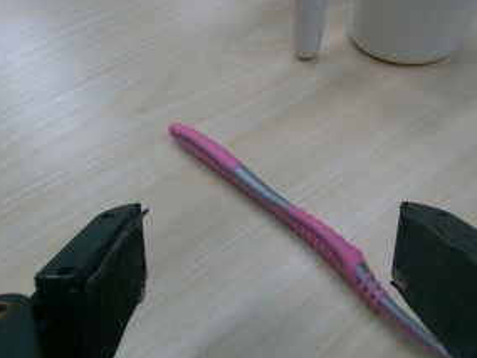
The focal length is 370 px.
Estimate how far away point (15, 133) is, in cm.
20.7
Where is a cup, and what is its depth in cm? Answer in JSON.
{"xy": [408, 29], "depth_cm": 20.3}
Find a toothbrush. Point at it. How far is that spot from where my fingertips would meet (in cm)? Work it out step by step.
Where the fingertips would meet: at (273, 222), depth ≈ 11.4 cm
Toothbrush: at (341, 252), depth ≈ 14.5 cm
Forward = object depth - fingertip depth = 14.5 - 11.4 = 3.1 cm
Right of the fingertips ≈ 3.0 cm
Down from the fingertips ≈ 1.4 cm
Distance = sqrt(forward^2 + right^2 + down^2) = sqrt(3.1^2 + 3.0^2 + 1.4^2) = 4.5 cm
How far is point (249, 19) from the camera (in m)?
0.263
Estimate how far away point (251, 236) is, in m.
0.160
